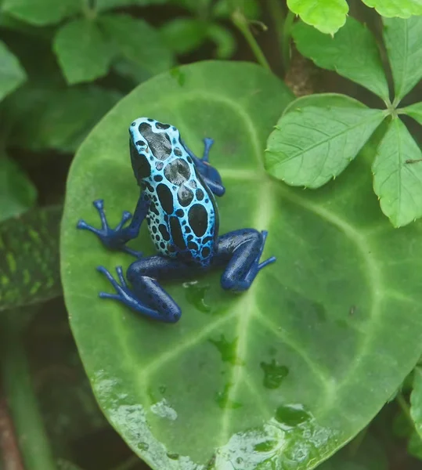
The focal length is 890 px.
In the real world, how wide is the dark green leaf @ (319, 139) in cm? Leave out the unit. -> 2.1
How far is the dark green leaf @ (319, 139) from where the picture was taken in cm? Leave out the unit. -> 21.8
